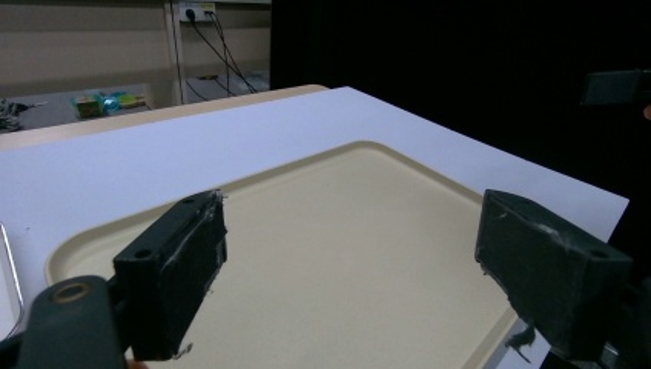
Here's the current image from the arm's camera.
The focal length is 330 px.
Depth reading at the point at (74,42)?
1145 mm
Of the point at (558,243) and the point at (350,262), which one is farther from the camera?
The point at (350,262)
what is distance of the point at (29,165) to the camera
353 mm
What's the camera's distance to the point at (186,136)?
449 mm
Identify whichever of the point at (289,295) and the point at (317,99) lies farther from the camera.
The point at (317,99)
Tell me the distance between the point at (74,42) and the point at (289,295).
1356 mm
